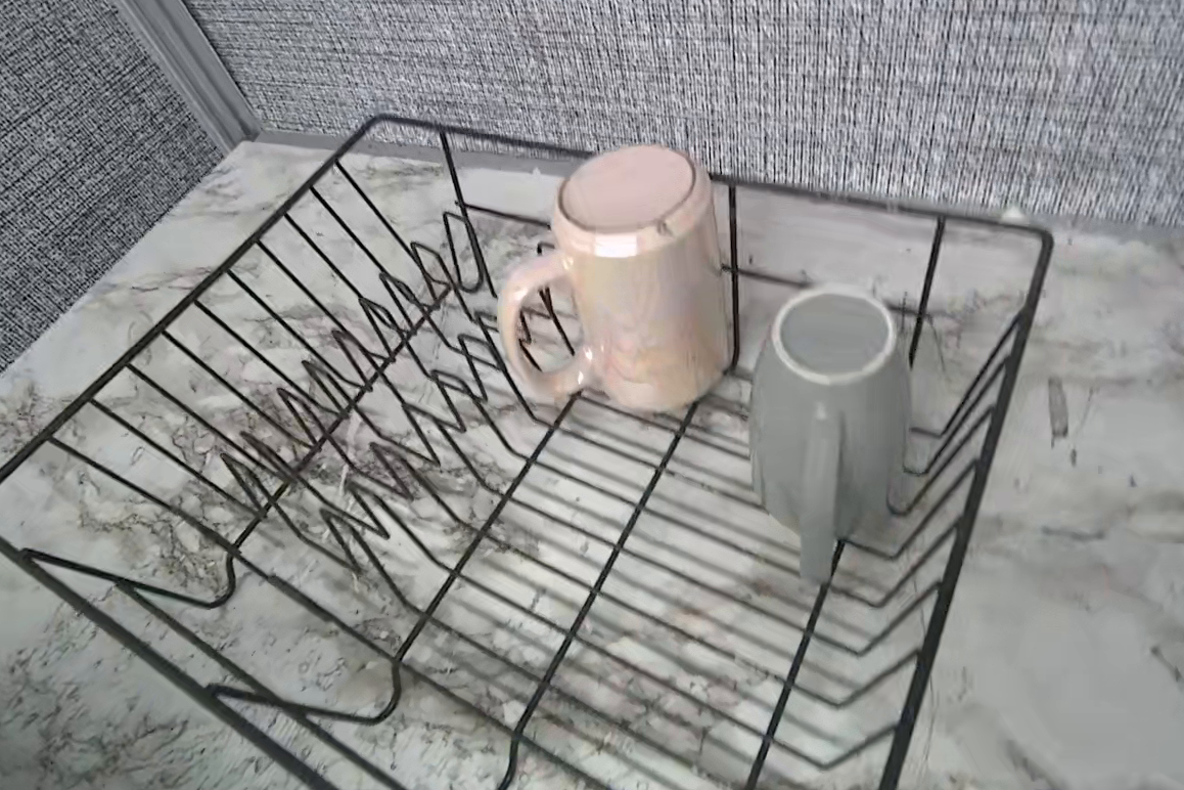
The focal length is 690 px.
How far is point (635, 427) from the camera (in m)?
0.447
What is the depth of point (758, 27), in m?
0.506
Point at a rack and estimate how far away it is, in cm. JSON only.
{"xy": [480, 595], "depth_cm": 40.1}
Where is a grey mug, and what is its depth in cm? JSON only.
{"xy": [834, 390], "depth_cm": 28.3}
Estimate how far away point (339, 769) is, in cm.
35.9
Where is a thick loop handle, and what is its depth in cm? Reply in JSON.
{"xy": [548, 386], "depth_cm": 40.0}
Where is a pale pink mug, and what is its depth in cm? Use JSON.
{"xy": [636, 258], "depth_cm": 33.0}
